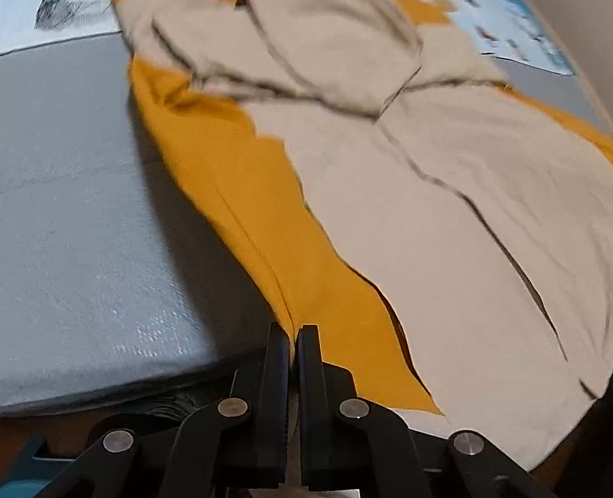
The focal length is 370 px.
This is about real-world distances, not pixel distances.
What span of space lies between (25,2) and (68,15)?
0.301 ft

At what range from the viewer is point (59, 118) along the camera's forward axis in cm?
29.7

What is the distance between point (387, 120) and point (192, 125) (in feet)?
0.69

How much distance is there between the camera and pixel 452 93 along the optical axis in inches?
16.67

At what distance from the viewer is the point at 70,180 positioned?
0.936 ft

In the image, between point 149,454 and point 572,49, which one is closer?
point 149,454

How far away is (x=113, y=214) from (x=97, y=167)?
0.05 m

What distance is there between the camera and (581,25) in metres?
0.97

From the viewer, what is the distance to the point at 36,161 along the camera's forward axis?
277 millimetres

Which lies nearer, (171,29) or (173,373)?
(173,373)

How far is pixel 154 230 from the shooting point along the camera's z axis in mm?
303

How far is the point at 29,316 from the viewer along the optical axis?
0.783 feet

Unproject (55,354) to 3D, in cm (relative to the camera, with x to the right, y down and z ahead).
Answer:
(-19.7, 8.5, 23.9)

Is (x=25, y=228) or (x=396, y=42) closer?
(x=25, y=228)

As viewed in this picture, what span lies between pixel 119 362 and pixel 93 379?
0.03 m

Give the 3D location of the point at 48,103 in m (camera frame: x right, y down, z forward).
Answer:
(-0.264, -0.149, 0.296)

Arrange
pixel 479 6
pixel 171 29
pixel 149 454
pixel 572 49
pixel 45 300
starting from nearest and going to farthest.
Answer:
pixel 149 454 < pixel 45 300 < pixel 171 29 < pixel 479 6 < pixel 572 49

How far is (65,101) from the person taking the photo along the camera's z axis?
11.97 inches

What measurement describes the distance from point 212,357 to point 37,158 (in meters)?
0.25

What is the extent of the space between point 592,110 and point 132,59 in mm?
1187

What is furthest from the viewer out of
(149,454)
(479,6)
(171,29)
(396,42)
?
(479,6)

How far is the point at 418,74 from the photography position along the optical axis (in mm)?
409

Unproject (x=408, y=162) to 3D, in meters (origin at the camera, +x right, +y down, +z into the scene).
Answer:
(0.103, -0.085, 0.358)
